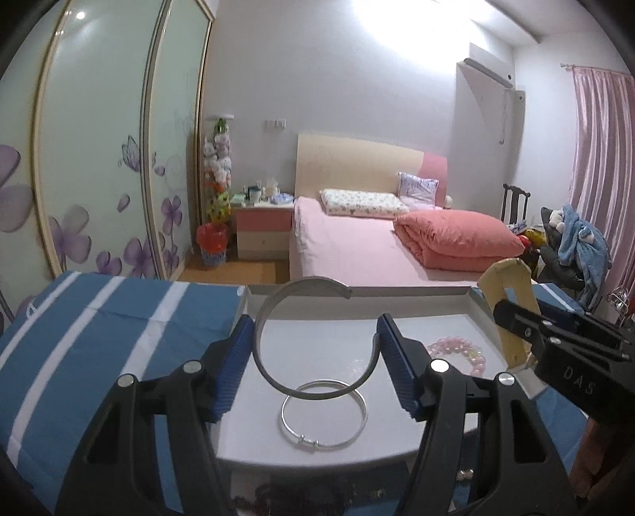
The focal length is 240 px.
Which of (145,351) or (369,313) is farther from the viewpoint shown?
(369,313)

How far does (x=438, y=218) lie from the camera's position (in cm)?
118.4

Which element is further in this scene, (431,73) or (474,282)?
(431,73)

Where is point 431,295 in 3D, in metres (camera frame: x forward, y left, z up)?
(0.318, -0.164, -0.052)

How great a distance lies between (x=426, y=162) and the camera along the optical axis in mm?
2035

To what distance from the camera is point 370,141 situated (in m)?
1.942

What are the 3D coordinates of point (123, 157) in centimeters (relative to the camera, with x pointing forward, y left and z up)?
(85.8, 97.2, 51.0)

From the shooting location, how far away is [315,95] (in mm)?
1757

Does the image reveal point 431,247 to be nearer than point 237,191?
Yes

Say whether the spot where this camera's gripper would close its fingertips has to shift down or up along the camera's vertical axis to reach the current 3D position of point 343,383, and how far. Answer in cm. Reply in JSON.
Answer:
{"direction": "down", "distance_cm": 8.0}

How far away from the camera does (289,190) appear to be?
2095 mm

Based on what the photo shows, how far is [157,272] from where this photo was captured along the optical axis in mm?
1341

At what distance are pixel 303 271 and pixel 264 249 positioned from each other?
0.954m

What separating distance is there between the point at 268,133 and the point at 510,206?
256.3cm

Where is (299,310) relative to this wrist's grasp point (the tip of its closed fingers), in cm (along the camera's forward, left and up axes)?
(16.2, 2.1, -2.8)

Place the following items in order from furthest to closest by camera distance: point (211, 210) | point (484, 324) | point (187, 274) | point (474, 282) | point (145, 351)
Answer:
point (211, 210), point (187, 274), point (474, 282), point (484, 324), point (145, 351)

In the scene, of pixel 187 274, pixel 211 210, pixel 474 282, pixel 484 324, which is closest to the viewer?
pixel 484 324

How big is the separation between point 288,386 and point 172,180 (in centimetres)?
172.6

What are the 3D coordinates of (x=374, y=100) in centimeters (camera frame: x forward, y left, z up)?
(181.5, -51.5, 142.4)

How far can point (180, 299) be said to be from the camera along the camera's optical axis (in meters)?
0.293

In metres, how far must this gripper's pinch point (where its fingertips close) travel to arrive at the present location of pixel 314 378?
0.112

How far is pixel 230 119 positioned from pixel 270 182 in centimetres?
66.5

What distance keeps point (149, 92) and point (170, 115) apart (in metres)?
0.349

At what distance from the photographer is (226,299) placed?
0.310 metres

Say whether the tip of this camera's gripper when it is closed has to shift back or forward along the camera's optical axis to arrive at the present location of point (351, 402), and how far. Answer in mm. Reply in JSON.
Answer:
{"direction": "forward", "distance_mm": 56}

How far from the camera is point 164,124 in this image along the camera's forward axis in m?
1.175

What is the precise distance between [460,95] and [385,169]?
1.304m
